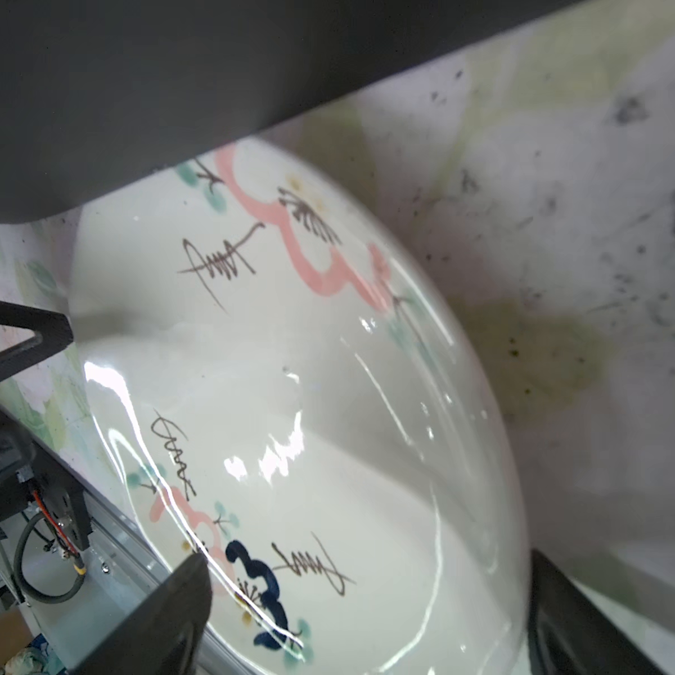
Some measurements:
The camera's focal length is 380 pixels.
Question: How far above or below the gripper's pointing line is the plate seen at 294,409 in the wrist camera image, in millimetres?
Answer: 17 mm up

Question: Left/right offset of the plate with respect to the end effector?
1: 22 mm left 2: 22 mm right
Answer: 1

Question: How much more must the gripper move forward for its fingers to be level with the plate?
1: 20 mm 2: 43 mm
Answer: 2

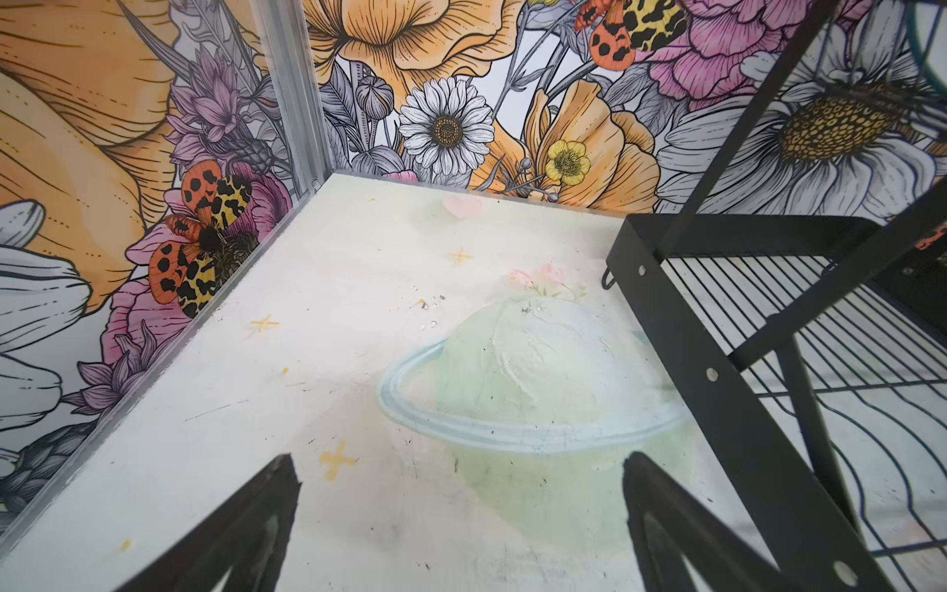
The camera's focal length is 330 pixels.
Question: How far above or below the gripper's pointing line is the wallpaper seen at 146,171 in the wrist camera image?
1: 43 mm down 2: 43 mm up
Answer: 2

Question: Left/right offset of the dish rack seen at 790,313 with respect to the end effector?
1: 174 mm left 2: 174 mm right
Answer: 2

Question: How much more must the gripper move forward for its fingers to be level with the wallpaper seen at 146,171?
1: 106 mm 2: 226 mm 3: 23 mm 4: 49 mm
Answer: 2

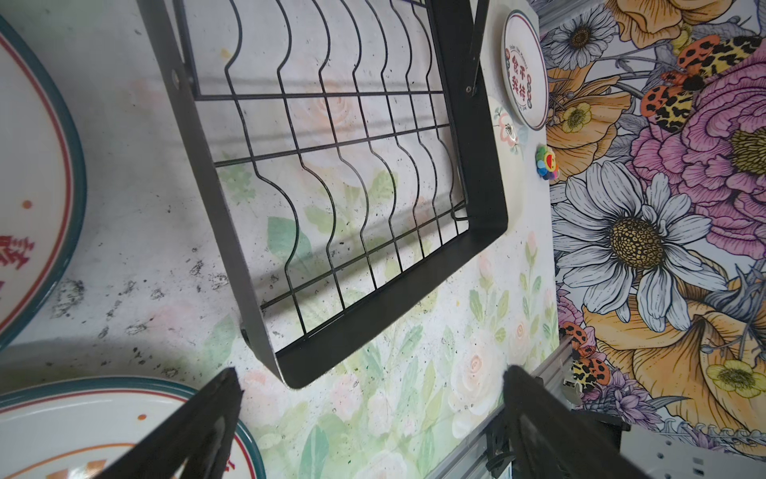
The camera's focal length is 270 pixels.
Question: How far above or below the gripper's pointing line is the teal-rimmed plate seen at 70,424 in the wrist camera image?
1: 59 mm up 2: 59 mm down
Answer: 2

Question: Left/right offset of the teal-rimmed plate seen at 70,424 with respect to the end effector?
1: 156 mm left 2: 156 mm right
Answer: 1

Question: How much more must the gripper move forward for its fingers to be level with the teal-rimmed plate seen at 70,424?
1: 23 mm 2: 5 mm 3: 11 mm 4: 3 mm
Answer: 1

